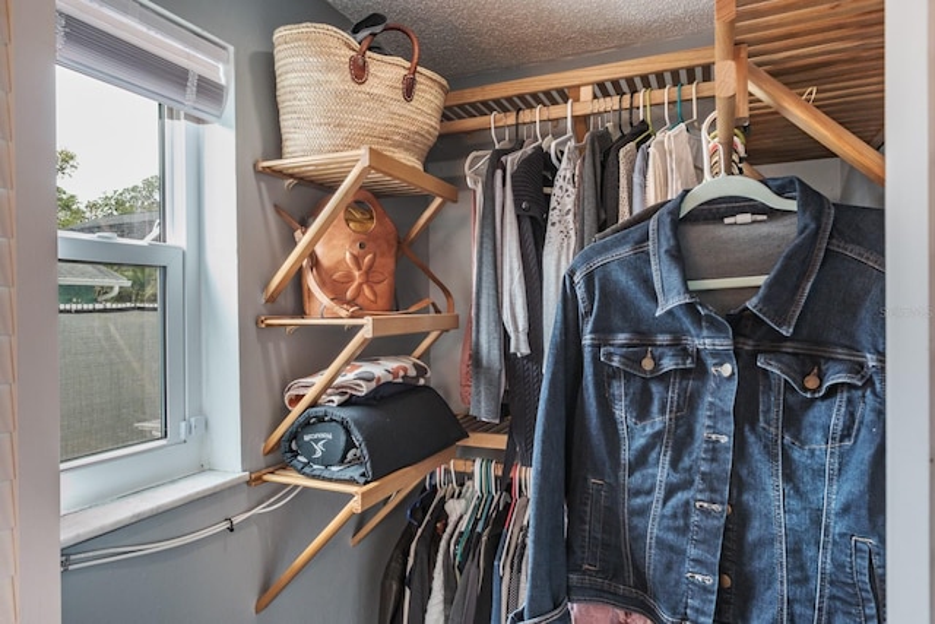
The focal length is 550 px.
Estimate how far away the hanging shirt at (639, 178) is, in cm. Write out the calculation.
Edge pixels: (641, 145), (637, 213)
True size ≈ 16.9 cm
Apparent size = √((641 - 637)² + (213 - 145)²) = 68 px
Distance = focal length × true size / apparent size = 550 × 16.9 / 68 = 136.7 cm
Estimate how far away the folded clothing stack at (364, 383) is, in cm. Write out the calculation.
Edge pixels: (283, 401), (428, 366)
True size ≈ 38.5 cm
Apparent size = √((428 - 283)² + (401 - 366)²) = 149 px
Distance = focal length × true size / apparent size = 550 × 38.5 / 149 = 142.1 cm
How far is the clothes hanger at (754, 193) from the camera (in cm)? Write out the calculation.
Edge pixels: (737, 136), (696, 291)
True size ≈ 25.2 cm
Apparent size = √((737 - 696)² + (291 - 136)²) = 160 px
Distance = focal length × true size / apparent size = 550 × 25.2 / 160 = 86.6 cm
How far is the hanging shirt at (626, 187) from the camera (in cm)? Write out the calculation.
Edge pixels: (627, 143), (627, 218)
True size ≈ 19.1 cm
Apparent size = 218 - 143 = 75 px
Distance = focal length × true size / apparent size = 550 × 19.1 / 75 = 140.1 cm
